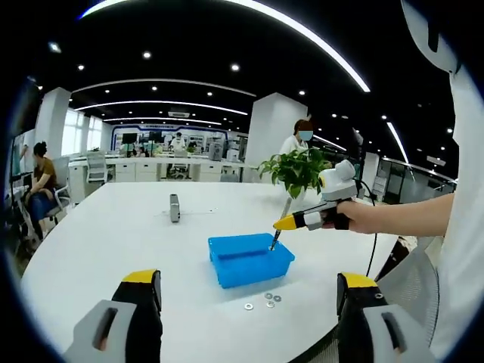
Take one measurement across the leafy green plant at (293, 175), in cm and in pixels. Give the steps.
Actual size ≈ 22.1 cm
Edge pixels: (289, 153), (298, 195)
Size in pixels = √((298 − 289)² + (195 − 153)²) = 43 px
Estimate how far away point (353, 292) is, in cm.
6.6
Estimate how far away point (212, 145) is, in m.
3.284
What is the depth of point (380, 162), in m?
4.118
